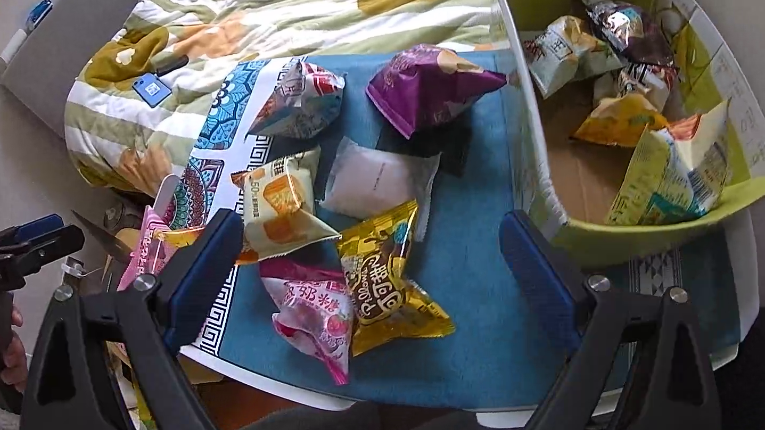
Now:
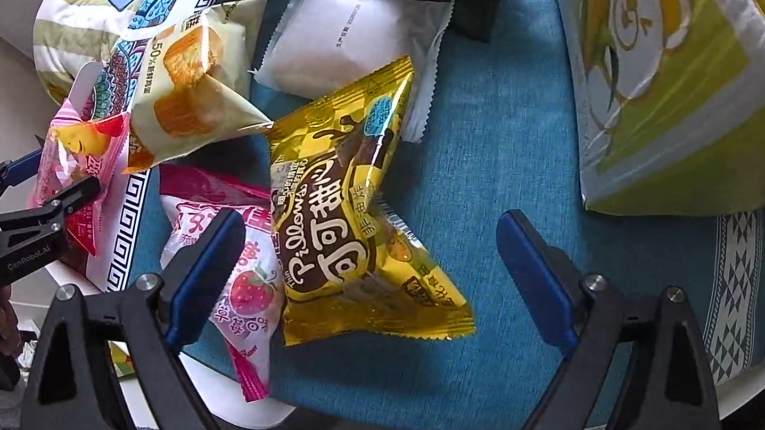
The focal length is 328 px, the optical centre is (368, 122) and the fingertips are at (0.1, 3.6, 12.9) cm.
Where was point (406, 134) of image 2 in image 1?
[415, 238]
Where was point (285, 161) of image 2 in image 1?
[350, 255]
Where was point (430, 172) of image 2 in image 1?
[430, 256]
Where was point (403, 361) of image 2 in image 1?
[418, 351]
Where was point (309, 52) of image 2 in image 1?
[356, 192]
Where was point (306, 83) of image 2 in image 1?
[355, 209]
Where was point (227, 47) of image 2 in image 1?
[304, 187]
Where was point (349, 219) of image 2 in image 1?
[392, 282]
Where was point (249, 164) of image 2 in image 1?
[320, 255]
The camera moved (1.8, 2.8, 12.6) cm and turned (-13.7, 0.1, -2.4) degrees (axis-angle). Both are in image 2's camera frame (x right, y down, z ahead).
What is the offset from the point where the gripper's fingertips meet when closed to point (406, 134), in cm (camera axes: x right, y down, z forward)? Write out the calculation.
Match in image 1: (415, 238)
Lens distortion: too large to triangulate
Depth by eye ≈ 14.7 cm
Right of the camera = (x - centre x) × depth / focal length = (406 - 368) × 14.7 / 328 = 1.7 cm
Down from the camera = (y - centre y) × depth / focal length = (134 - 122) × 14.7 / 328 = 0.5 cm
Offset = (right, down, depth) - fingertips = (1.7, 0.5, 14.7) - (0.1, 3.6, 12.9) = (1.6, -3.1, 1.8) cm
Between the fingers? no
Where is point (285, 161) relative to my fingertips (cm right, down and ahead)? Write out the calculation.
Match in image 1: (350, 255)
Lens distortion: small
With the camera's turn undone = (350, 255) rotated by (13.7, -0.1, 2.4) degrees = (347, 169)
Disparity in x = 347 - 285 = 62 px
Pixels from centre = 347 - 368 = -21 px
Depth = (focal length × move right - pixels from centre × move ahead) / disparity = (328 × 1.8 - (-21) × 12.6) / 62 = (590.4 - (-264.6)) / 62 = 855 / 62 = 13.8 cm
Right of the camera = (x - centre x) × depth / focal length = (285 - 368) × 13.8 / 328 = -3.5 cm
Down from the camera = (y - centre y) × depth / focal length = (161 - 122) × 13.8 / 328 = 1.6 cm
Offset = (right, down, depth) - fingertips = (-3.5, 1.6, 13.8) - (0.1, 3.6, 12.9) = (-3.6, -2.0, 0.9) cm
Between the fingers? maybe
